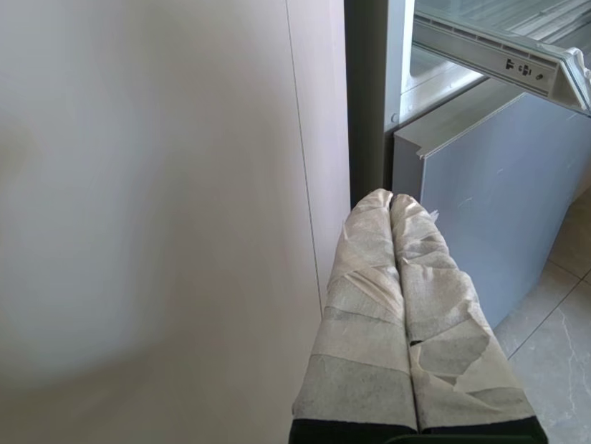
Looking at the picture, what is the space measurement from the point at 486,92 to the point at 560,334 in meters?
0.880

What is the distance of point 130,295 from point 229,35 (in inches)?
10.12

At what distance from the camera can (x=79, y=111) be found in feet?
1.161

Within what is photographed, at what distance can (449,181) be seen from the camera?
0.586 meters

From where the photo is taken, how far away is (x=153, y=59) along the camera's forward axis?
36.6 centimetres

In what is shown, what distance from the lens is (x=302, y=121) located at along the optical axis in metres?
0.495

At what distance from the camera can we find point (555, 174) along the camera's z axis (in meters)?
0.864

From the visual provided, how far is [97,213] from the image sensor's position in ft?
1.329

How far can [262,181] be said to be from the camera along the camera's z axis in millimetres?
504

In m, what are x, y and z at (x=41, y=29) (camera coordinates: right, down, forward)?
(-0.155, -0.119, 0.313)

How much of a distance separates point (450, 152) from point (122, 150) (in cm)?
35.8

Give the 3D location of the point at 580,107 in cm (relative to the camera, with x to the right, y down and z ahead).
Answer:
(27.4, -11.1, 43.2)

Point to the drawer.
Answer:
(577, 58)

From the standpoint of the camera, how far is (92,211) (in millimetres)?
401

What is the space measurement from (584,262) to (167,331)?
1307 millimetres

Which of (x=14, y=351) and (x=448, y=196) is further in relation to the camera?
(x=448, y=196)

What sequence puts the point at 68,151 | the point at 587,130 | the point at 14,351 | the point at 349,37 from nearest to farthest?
the point at 68,151, the point at 14,351, the point at 349,37, the point at 587,130

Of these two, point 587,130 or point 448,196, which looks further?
point 587,130
